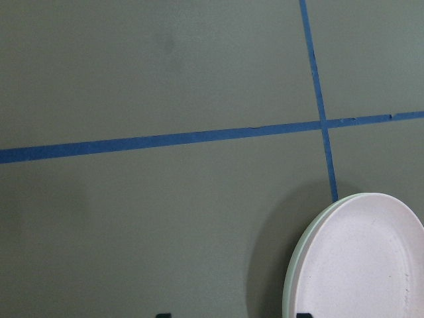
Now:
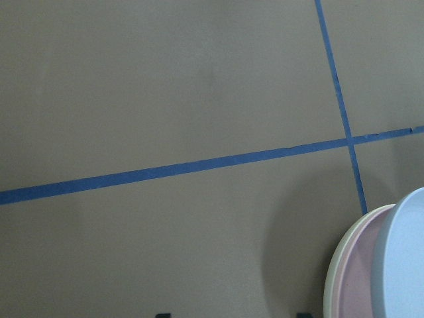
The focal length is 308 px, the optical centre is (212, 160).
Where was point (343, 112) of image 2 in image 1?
[318, 93]
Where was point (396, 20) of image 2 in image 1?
out of view
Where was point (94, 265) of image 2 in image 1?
[19, 248]
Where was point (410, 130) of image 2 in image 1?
[390, 116]
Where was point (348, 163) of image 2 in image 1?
[321, 147]
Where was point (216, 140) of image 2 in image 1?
[173, 114]
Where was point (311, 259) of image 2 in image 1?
[273, 248]
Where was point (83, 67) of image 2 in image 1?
[15, 21]
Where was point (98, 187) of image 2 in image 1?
[27, 159]
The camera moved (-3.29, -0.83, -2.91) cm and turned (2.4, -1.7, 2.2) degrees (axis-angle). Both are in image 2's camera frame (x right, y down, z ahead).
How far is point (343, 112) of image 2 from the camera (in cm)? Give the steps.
Same point in image 1: (318, 93)
Lens distortion: small
Without the rotation = (318, 93) rotated by (-2.4, 1.7, -2.2) degrees = (325, 102)
Shift in x = 325 - 343 = -18 px
Pixels from centre = 325 - 212 = 113 px
Depth = (focal length * move right - pixels from centre * move ahead) / shift = (308 * (-3.29) - 113 * (-2.91)) / (-18) = (-1013.32 - (-328.83)) / (-18) = -684.49 / (-18) = 38.0 cm
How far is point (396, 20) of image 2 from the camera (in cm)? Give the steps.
Same point in image 1: out of view, so can't triangulate
Estimated depth ~ 45.7 cm
